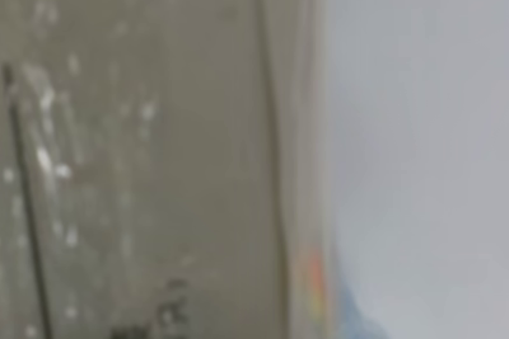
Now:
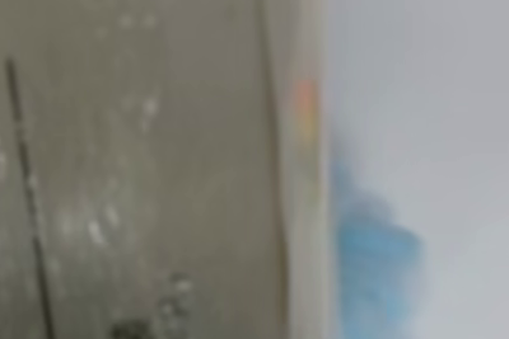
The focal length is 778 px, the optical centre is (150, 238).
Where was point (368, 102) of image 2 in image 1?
[347, 221]
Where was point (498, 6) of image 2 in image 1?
[484, 162]
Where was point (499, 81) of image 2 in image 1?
[472, 232]
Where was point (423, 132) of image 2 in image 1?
[393, 263]
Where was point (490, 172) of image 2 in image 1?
[450, 316]
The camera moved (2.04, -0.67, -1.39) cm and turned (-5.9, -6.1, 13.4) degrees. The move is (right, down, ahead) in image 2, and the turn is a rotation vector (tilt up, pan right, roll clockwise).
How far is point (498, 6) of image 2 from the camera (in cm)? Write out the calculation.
In image 1: (484, 162)
Lens distortion: small
Corrected for the turn = (484, 162) rotated by (5.9, 6.1, -13.4) degrees = (556, -17)
Disparity in x = 556 - 498 = 58 px
Pixels from centre = 556 - 150 = 406 px
Depth = (focal length * move right - pixels from centre * move ahead) / disparity = (778 * 2.04 - 406 * (-1.39)) / 58 = (1587.12 - (-564.34)) / 58 = 2151.46 / 58 = 37.1 cm
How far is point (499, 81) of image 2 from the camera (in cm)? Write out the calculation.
In image 1: (472, 232)
Lens distortion: small
Corrected for the turn = (472, 232) rotated by (5.9, 6.1, -13.4) degrees = (557, 60)
Disparity in x = 557 - 499 = 58 px
Pixels from centre = 557 - 150 = 407 px
Depth = (focal length * move right - pixels from centre * move ahead) / disparity = (778 * 2.04 - 407 * (-1.39)) / 58 = (1587.12 - (-565.73)) / 58 = 2152.85 / 58 = 37.1 cm
